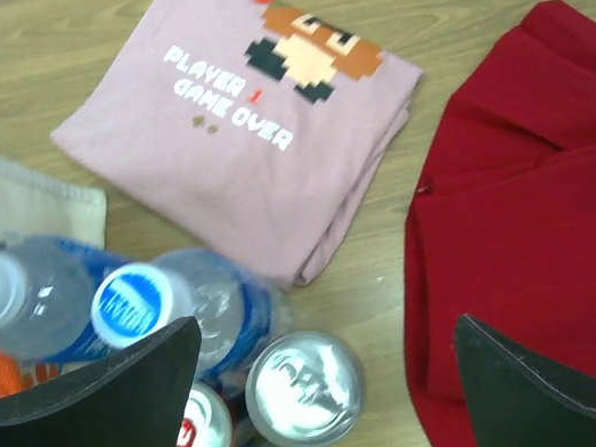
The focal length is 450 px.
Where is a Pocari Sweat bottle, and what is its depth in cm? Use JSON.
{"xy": [37, 285], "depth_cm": 18.7}
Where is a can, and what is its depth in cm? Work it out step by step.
Pixel: (305, 385)
Opposite edges: (246, 390), (364, 390)
Span in pixels = 364 - 246 = 118 px
True span ≈ 5.5 cm
Depth = focal length · true span / span in pixels = 450 · 5.5 / 118 = 21.0 cm
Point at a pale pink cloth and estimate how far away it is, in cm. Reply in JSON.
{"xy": [269, 191], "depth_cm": 35.8}
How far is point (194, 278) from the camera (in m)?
0.19
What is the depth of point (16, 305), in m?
0.18
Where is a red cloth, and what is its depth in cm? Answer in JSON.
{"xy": [556, 217], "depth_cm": 33.1}
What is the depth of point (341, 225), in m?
0.36
